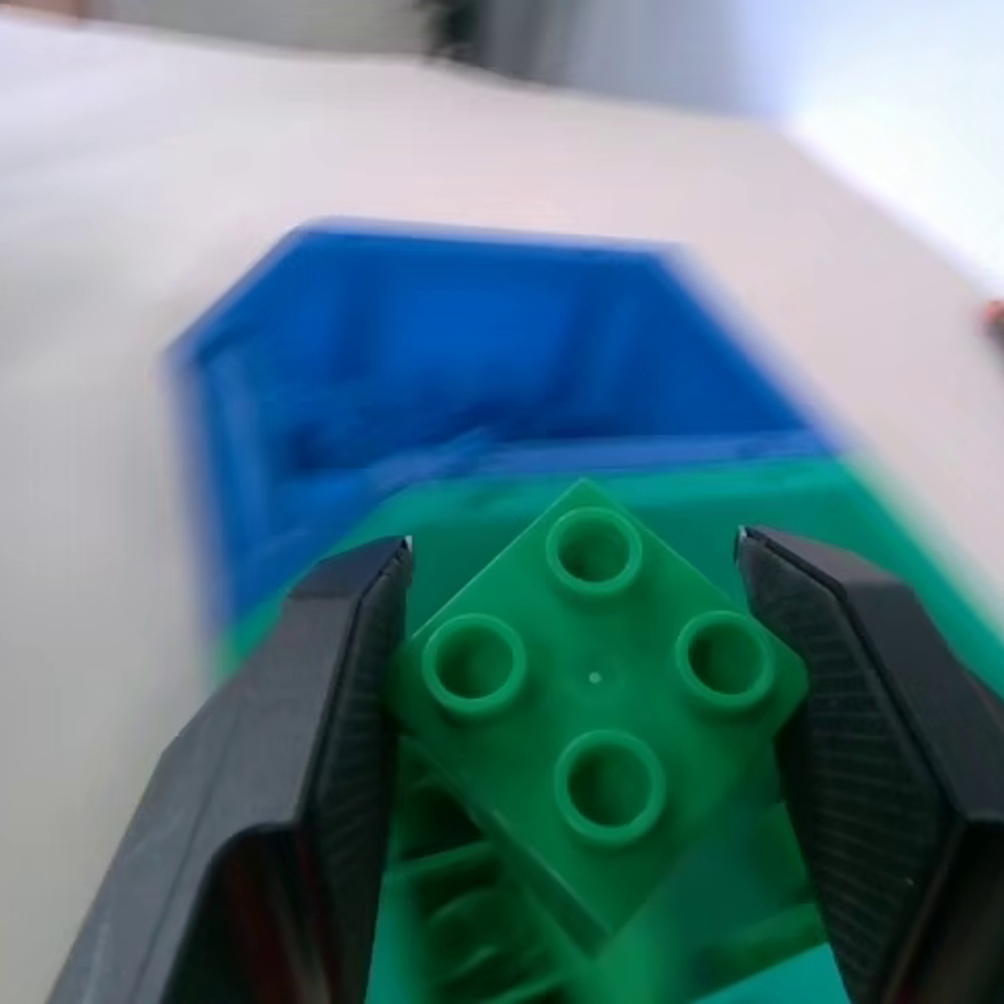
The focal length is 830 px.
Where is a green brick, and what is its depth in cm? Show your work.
Location: (590, 691)
Opposite edges: (456, 596), (709, 818)
Apparent span = √((709 - 456)² + (818 - 596)²) = 337 px
True span ≈ 3.2 cm
Depth = focal length × true span / apparent span = 830 × 3.2 / 337 = 7.9 cm
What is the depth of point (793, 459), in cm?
22.3
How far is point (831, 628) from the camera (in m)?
0.074
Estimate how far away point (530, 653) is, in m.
0.080
